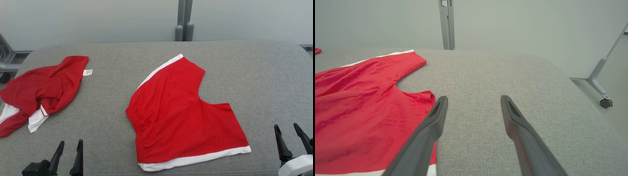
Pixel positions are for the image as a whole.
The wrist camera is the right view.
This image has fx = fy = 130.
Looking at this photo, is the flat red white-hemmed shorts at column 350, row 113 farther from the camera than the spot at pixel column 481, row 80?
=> no
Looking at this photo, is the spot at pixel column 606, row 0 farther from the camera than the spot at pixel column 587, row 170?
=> yes
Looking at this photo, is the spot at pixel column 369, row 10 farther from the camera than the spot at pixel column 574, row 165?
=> yes
